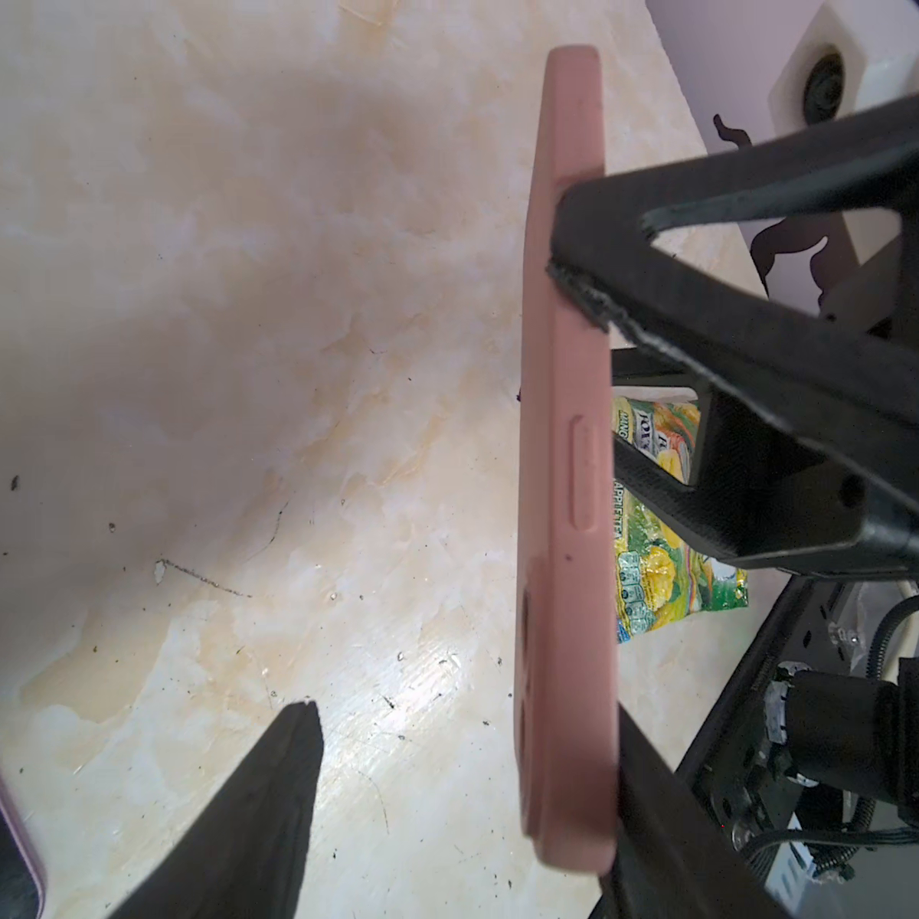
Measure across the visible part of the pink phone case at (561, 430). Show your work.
Physical size ≈ 13.6 cm
Opposite edges: (555, 49), (568, 869)
Size in the image = √((568 - 555)² + (869 - 49)²) = 820 px
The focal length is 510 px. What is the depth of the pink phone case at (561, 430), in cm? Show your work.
Depth = focal length · physical size / size in the image = 510 · 13.6 / 820 = 8.5 cm
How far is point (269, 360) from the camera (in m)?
0.216
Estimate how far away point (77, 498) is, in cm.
17.3
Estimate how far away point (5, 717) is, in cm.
15.3
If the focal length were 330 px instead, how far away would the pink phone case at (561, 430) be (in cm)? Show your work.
Depth = focal length · physical size / size in the image = 330 · 13.6 / 820 = 5.5 cm
